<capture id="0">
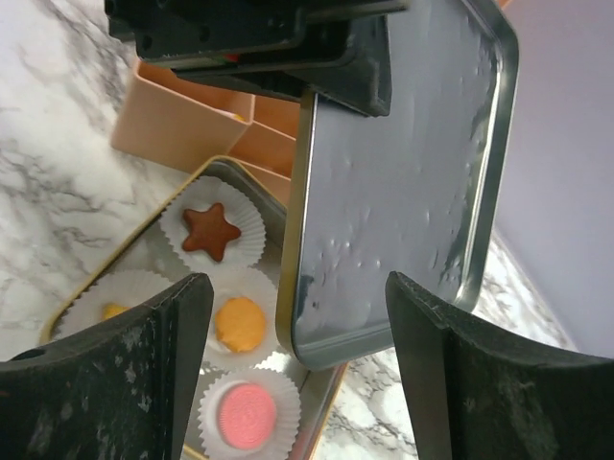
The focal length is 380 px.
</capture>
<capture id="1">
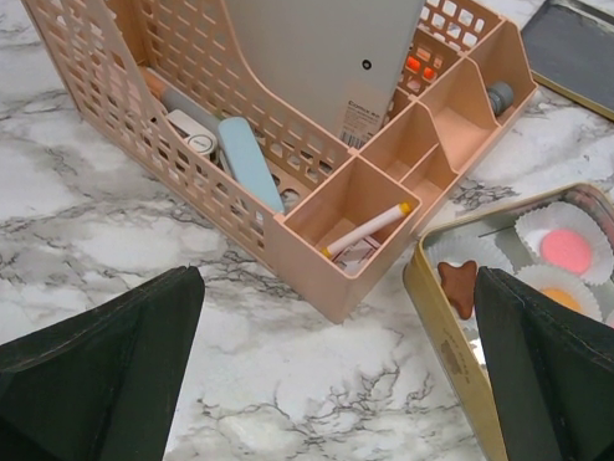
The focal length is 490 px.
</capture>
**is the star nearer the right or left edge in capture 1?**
right

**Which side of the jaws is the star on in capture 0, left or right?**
left

